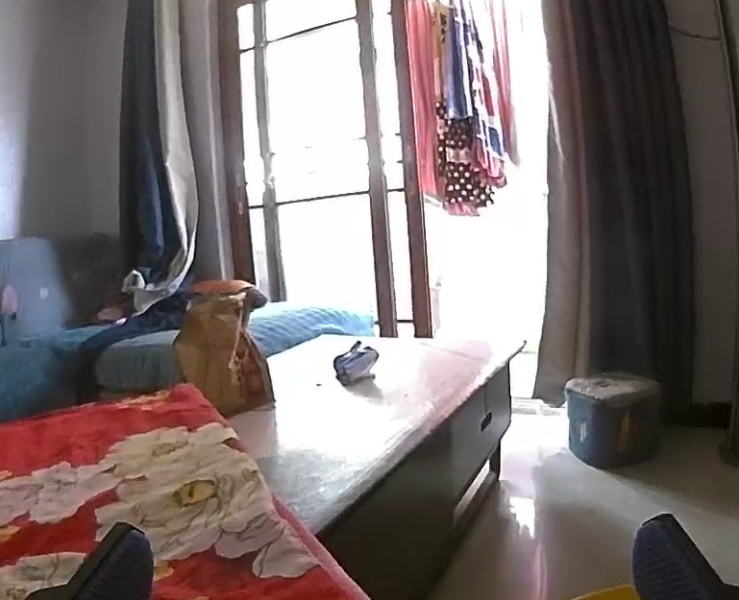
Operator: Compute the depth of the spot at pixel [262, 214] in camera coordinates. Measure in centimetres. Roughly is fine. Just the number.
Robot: 297
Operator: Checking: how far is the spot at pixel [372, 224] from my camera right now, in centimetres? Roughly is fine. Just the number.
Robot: 266
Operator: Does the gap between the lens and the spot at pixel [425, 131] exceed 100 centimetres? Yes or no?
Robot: Yes.
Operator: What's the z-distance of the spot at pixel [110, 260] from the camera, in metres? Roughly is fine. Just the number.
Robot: 3.09
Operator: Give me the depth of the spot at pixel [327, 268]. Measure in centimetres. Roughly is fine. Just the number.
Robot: 290
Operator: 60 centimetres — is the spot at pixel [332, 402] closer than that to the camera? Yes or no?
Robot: No.
